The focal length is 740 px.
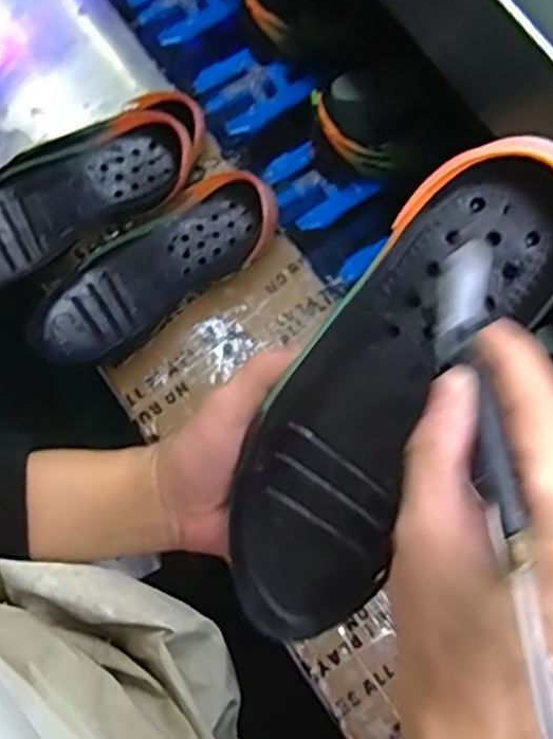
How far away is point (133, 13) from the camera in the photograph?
91.1 centimetres

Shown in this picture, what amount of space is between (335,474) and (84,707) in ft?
0.56

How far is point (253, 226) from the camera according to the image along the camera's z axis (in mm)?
724

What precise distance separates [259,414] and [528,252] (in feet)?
0.51

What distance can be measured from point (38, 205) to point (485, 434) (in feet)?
1.93

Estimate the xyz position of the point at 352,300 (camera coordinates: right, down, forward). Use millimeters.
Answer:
(39, -35, 379)

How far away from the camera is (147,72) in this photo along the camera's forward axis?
0.84 meters

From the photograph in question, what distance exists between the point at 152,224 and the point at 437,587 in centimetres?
56.4

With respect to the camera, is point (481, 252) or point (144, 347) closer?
point (481, 252)

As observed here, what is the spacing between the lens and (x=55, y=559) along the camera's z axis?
40.5 centimetres

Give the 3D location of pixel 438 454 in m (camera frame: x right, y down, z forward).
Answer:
(0.057, 0.030, 0.260)

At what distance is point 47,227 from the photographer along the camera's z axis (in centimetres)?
72.4

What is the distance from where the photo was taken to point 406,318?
0.38 metres

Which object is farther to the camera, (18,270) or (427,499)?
(18,270)

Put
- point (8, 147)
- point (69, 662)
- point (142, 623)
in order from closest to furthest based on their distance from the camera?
point (69, 662)
point (142, 623)
point (8, 147)

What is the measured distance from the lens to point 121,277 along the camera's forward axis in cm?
72.6

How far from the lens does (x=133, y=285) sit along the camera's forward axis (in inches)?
28.42

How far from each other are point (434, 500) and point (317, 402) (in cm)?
14.9

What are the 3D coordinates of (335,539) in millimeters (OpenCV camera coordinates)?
(32, 92, 396)

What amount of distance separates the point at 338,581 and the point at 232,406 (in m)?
0.11

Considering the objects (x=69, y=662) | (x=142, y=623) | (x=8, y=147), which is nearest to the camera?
(x=69, y=662)

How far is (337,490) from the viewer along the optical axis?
398 millimetres

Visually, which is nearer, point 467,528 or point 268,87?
point 467,528
